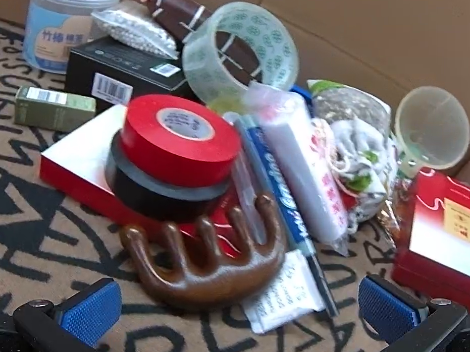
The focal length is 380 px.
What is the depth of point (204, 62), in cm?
28.8
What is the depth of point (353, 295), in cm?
26.1
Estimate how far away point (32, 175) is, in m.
0.216
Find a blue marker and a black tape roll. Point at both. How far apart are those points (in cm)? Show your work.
Blue marker: at (261, 158), depth ≈ 24.1 cm
Black tape roll: at (163, 201), depth ≈ 20.3 cm
Offset across the image ≈ 6.1 cm
Depth offset = 24.1 - 20.3 = 3.8 cm
Total distance = sqrt(offset across the image^2 + depth offset^2) = sqrt(6.1^2 + 3.8^2) = 7.2 cm
